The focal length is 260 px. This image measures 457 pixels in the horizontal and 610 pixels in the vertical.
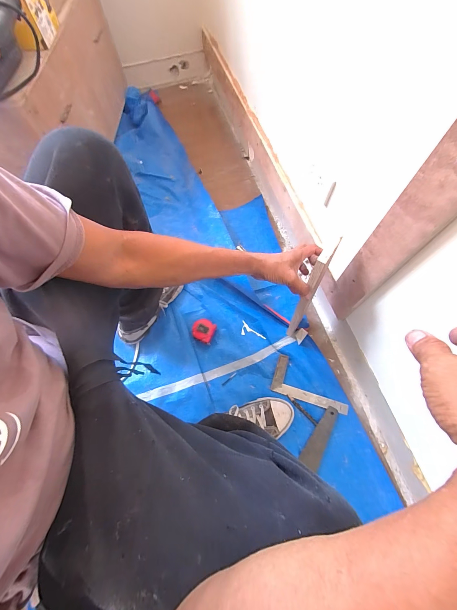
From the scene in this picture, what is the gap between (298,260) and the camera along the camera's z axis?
526mm

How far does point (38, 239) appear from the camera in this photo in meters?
0.268

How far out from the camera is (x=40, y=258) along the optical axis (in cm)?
28.6

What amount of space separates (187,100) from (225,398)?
133.9cm

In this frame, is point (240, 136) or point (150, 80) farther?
point (150, 80)

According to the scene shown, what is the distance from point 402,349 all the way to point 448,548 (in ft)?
1.697

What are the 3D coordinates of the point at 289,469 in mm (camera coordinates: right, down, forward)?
(64, 171, 270)

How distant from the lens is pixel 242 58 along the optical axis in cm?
109.2

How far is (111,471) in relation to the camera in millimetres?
278

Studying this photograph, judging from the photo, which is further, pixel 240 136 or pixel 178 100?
pixel 178 100

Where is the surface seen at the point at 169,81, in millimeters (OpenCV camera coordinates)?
(-286, -1079, 1254)

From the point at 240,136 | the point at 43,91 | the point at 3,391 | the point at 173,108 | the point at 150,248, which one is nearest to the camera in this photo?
the point at 3,391

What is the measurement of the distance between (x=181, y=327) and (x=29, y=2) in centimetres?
82.2

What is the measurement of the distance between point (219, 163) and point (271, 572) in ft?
3.835

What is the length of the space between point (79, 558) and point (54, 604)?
0.150 feet

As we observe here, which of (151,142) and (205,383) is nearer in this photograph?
(205,383)

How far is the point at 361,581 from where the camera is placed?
0.135m

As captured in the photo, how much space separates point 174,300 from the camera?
802 millimetres

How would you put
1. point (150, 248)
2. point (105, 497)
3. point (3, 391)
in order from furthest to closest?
point (150, 248), point (105, 497), point (3, 391)

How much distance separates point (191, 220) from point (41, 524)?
2.692 feet

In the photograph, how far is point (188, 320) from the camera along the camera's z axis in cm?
78.2

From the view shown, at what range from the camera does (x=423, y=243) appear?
1.208 feet

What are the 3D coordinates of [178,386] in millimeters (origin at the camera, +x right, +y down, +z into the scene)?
(-137, 221, 703)
